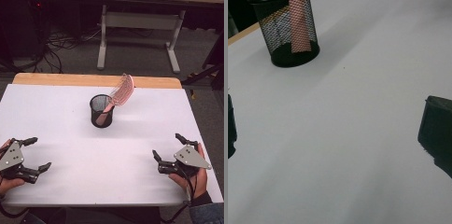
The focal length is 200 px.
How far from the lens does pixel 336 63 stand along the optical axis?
29.6cm

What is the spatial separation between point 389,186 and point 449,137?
0.286ft

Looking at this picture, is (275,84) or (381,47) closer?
(275,84)

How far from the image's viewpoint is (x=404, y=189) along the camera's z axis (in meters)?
0.15

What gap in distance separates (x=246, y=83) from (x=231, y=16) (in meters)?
1.67

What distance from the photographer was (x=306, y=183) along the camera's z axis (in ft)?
0.53

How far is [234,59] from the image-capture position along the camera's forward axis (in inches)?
13.95

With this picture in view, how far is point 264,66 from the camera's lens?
0.32 metres

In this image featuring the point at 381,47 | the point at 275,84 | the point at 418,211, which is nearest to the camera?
the point at 418,211

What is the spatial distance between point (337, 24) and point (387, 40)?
0.13 metres

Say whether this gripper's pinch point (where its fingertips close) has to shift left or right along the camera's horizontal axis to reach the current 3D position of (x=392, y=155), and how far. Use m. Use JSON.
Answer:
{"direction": "right", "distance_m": 0.048}

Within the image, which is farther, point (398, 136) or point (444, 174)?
point (398, 136)

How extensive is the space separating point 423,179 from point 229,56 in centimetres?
38.2

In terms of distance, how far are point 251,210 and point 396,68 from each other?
0.23 meters

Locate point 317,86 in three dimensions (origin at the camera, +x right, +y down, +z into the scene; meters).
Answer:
(-0.030, -0.033, 0.258)

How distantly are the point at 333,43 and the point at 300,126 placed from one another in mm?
192

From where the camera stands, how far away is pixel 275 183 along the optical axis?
16.1 cm

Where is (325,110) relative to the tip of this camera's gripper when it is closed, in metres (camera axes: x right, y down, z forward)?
(-0.011, -0.008, 0.110)

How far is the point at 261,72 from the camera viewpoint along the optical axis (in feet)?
1.00

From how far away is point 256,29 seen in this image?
1.651 ft

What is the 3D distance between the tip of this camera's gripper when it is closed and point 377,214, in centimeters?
7.4

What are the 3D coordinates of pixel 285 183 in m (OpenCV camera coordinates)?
(-0.045, 0.059, 0.161)

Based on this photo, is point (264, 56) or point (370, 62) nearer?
point (370, 62)

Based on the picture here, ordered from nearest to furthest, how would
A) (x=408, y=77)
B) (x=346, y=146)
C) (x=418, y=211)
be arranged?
(x=418, y=211) < (x=346, y=146) < (x=408, y=77)

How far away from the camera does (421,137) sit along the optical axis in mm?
93

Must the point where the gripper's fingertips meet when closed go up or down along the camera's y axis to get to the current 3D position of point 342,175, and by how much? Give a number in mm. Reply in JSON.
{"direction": "down", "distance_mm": 44}

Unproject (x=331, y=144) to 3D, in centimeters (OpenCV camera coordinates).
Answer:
(-0.9, 3.0, 18.7)
